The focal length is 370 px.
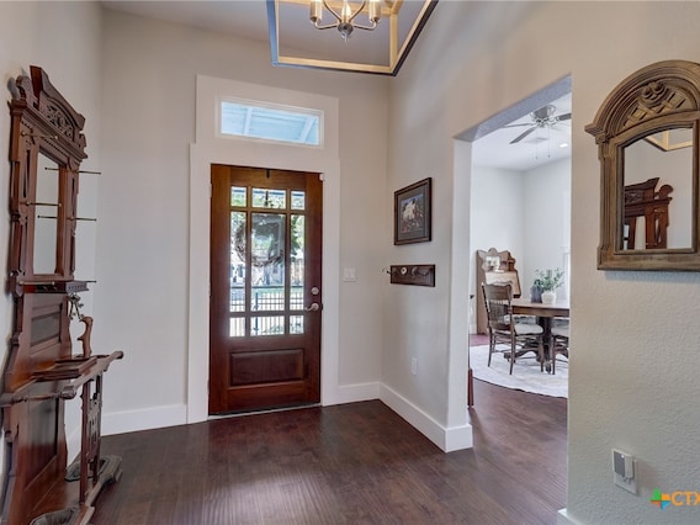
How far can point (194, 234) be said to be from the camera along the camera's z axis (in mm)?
2952

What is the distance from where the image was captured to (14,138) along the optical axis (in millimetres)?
1576

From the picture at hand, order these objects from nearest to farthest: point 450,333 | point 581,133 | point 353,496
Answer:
1. point 581,133
2. point 353,496
3. point 450,333

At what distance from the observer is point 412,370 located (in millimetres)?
2972

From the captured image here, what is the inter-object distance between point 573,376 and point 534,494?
2.80 feet

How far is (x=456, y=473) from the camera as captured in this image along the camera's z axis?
7.22ft

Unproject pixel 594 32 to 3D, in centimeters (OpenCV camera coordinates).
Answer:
(102, -96, 153)

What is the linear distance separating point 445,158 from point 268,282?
1.73 m

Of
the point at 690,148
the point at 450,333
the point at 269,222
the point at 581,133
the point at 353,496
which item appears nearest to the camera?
the point at 690,148

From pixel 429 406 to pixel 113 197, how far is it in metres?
2.76

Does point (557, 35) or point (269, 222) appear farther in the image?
point (269, 222)

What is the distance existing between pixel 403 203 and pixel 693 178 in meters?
2.08

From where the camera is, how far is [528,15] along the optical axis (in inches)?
74.2

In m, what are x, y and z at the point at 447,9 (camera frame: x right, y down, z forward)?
(0.69, -1.77, 2.59)

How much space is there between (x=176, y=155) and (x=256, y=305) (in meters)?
1.33

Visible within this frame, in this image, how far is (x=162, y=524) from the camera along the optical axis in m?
1.80

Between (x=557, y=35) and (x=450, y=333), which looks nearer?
(x=557, y=35)

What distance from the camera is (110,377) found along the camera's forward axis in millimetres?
2780

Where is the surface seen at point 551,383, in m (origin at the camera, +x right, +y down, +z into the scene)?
(2.12, 1.28, 3.87)

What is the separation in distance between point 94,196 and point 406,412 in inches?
111

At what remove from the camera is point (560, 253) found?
6183 mm

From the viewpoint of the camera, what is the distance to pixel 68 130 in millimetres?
1995

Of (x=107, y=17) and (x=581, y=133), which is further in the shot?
(x=107, y=17)
